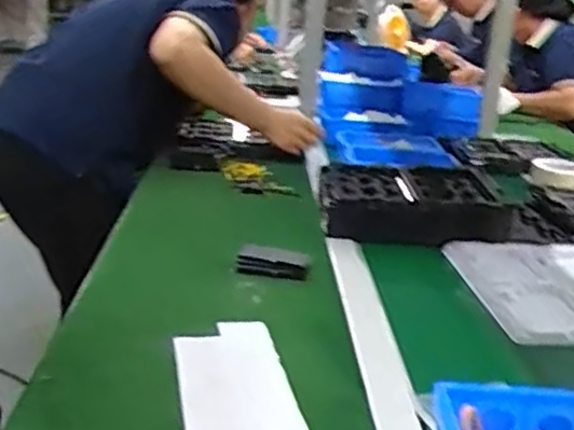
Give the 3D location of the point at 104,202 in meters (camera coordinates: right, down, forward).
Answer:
(-0.355, -0.025, 1.429)

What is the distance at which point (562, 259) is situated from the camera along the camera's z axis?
1.076 meters

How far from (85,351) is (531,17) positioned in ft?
7.538

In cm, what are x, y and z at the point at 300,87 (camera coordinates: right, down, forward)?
(4.8, -45.2, 261.0)

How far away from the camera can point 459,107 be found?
1941 mm

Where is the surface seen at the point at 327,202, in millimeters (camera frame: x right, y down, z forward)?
(62, -20, 1129)

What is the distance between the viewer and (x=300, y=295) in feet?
2.844

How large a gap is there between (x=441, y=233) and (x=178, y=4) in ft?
2.712

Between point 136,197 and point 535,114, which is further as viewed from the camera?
point 535,114

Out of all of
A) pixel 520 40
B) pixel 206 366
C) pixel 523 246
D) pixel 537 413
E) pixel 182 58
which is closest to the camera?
pixel 537 413

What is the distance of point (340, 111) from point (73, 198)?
84.0 centimetres

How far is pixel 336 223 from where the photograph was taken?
3.548 ft

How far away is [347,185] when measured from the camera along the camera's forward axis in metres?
1.218

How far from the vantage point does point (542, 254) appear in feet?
3.556

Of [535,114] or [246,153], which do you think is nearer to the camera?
[246,153]

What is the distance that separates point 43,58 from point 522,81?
1.807 metres

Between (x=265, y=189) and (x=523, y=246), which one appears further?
(x=265, y=189)

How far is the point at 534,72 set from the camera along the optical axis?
256.2cm

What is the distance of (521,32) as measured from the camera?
2548 mm

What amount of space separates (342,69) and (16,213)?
1.034m

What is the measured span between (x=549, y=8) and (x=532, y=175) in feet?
4.653

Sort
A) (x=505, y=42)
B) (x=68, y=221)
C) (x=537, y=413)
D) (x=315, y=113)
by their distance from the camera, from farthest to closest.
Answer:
(x=315, y=113), (x=505, y=42), (x=68, y=221), (x=537, y=413)

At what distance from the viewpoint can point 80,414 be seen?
59.4 cm
